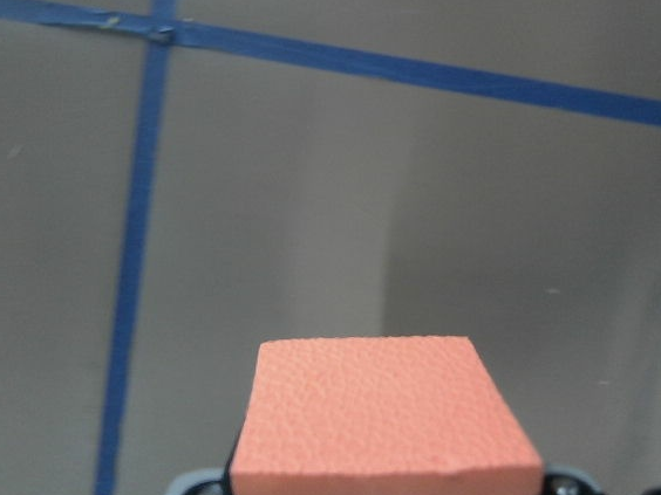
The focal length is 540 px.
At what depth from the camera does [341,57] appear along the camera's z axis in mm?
217

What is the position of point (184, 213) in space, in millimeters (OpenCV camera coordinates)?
(-61, -14, 228)

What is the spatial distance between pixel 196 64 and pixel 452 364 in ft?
0.52

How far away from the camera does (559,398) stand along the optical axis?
229 millimetres

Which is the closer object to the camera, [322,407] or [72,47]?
[322,407]

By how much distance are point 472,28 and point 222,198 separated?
12.2 centimetres

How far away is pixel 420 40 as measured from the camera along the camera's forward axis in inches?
8.47

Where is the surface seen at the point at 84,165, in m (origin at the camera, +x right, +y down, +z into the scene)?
(-0.103, -0.035, 0.227)

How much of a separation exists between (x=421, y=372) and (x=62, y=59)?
0.632ft

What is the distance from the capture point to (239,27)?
218mm

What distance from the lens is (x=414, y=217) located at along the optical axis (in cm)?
22.3

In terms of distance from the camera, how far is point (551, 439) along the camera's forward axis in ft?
0.76

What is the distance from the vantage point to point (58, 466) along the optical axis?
243 millimetres

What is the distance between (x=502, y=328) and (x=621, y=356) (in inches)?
1.99

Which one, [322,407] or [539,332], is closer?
[322,407]

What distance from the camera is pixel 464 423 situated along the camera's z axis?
4.56 inches

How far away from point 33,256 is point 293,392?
0.16 meters

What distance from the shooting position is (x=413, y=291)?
0.23m

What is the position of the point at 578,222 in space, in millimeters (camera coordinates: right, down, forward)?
(100, -10, 220)

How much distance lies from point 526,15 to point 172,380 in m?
0.21

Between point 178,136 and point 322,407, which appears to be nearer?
point 322,407
